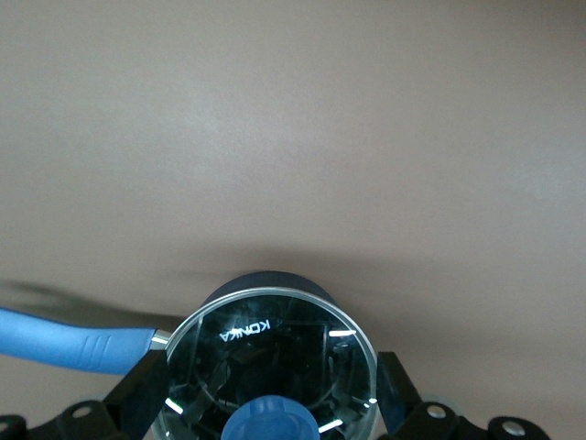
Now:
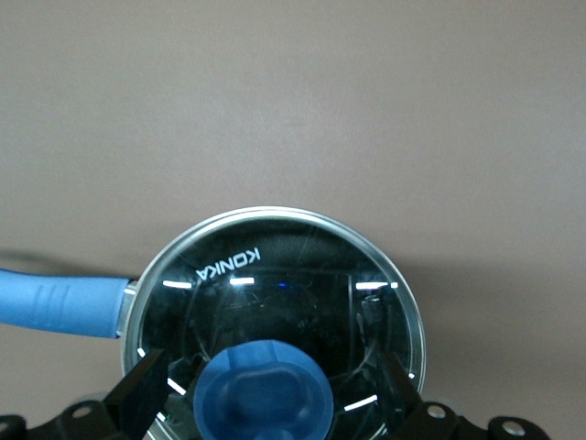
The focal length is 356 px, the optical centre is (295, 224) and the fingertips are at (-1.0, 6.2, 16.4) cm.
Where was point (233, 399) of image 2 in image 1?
[246, 435]
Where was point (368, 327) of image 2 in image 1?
[336, 367]
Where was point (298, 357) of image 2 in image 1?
[298, 408]
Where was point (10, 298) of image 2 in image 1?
[63, 347]
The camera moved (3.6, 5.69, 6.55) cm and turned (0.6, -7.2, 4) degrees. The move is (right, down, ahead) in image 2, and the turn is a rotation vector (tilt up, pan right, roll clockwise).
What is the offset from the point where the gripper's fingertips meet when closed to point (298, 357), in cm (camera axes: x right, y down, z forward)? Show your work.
Same point in image 1: (298, 408)
Lens distortion: small
Corrected for the turn = (298, 408) rotated by (-0.6, 7.2, -4) degrees = (356, 413)
Shift in x = 356 − 298 = 58 px
Pixels from centre = 356 − 295 = 61 px
Depth = (focal length × move right − pixels from centre × move ahead) ÷ shift = (356 × 3.6 − 61 × 6.55) ÷ 58 = (1281.6 − 399.55) ÷ 58 = 882.05 ÷ 58 = 15.2 cm
Right of the camera = (x − centre x) × depth ÷ focal length = (298 − 295) × 15.2 ÷ 356 = 0.1 cm
Down from the camera = (y − centre y) × depth ÷ focal length = (357 − 224) × 15.2 ÷ 356 = 5.7 cm
Offset = (right, down, depth) − fingertips = (0.1, 5.7, 15.2) − (-1.0, 6.2, 16.4) = (1.1, -0.5, -1.2) cm
Would the fingertips close on that exact spot? yes
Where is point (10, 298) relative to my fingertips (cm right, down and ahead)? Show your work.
Same point in image 1: (63, 347)
Lens distortion: small
Corrected for the turn = (63, 347) rotated by (-0.6, 7.2, -4) degrees = (130, 356)
Shift in x = 130 − 10 = 120 px
Pixels from centre = 130 − 295 = -165 px
Depth = (focal length × move right − pixels from centre × move ahead) ÷ shift = (356 × 3.6 − (-165) × 6.55) ÷ 120 = (1281.6 − (-1080.75)) ÷ 120 = 2362.35 ÷ 120 = 19.7 cm
Right of the camera ≈ -16.0 cm
Down from the camera ≈ 4.2 cm
Offset = (right, down, depth) − fingertips = (-16.0, 4.2, 19.7) − (-1.0, 6.2, 16.4) = (-15.0, -2.0, 3.3) cm
Would the fingertips close on that exact spot? no
